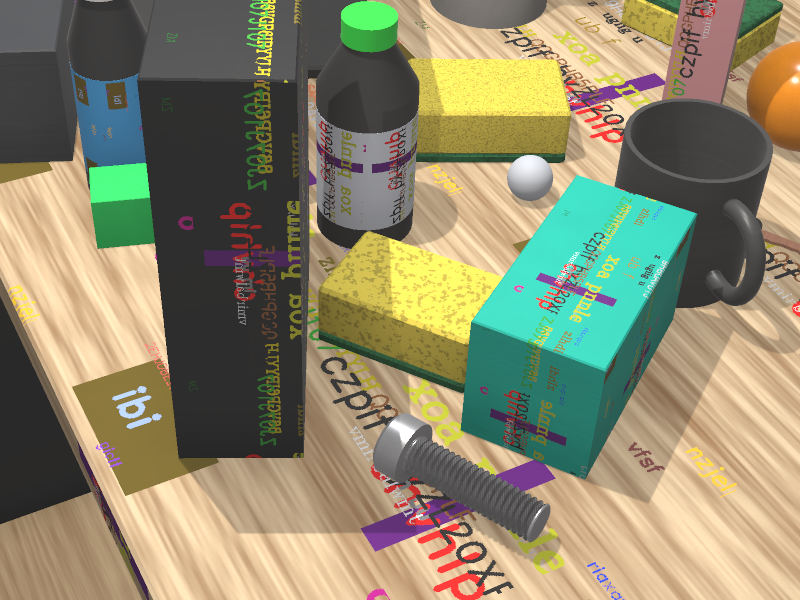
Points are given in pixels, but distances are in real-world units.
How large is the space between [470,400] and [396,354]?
0.058 m

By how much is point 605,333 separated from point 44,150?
0.385m

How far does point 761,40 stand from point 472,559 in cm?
49.8

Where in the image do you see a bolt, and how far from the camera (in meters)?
[456, 477], 0.614 meters

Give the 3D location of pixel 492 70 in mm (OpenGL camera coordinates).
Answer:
(59, 145, -849)

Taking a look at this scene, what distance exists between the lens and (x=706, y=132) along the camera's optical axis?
2.468 feet

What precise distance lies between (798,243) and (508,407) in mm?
247

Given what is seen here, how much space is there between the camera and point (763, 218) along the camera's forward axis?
0.806 meters

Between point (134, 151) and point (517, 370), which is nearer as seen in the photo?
point (517, 370)

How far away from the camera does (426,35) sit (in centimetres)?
95.1

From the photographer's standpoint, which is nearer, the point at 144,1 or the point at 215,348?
the point at 215,348

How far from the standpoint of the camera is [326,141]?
0.732 metres

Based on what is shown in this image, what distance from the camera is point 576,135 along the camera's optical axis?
34.04 inches

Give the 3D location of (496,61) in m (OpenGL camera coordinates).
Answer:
(0.062, 0.152, -0.857)

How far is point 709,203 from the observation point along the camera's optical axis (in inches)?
27.32

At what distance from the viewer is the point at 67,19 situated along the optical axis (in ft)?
2.725

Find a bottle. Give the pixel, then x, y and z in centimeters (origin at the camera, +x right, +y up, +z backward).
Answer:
[366,130], at (-1.8, 9.0, -71.5)

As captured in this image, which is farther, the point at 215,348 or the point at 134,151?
the point at 134,151

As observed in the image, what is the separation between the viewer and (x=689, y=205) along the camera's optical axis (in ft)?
2.283
